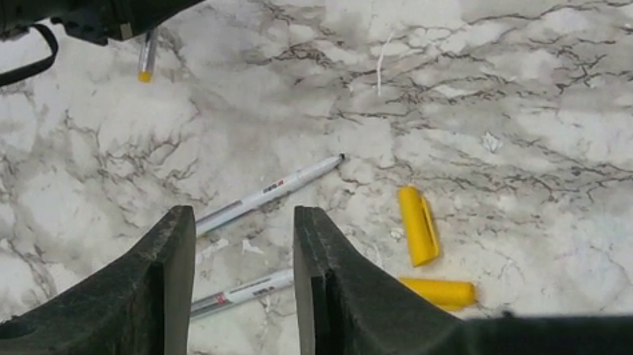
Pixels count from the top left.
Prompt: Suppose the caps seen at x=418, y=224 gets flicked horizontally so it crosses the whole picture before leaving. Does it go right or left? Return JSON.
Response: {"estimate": "left"}

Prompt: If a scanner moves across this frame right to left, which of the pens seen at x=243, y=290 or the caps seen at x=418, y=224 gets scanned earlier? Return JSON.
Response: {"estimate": "the caps"}

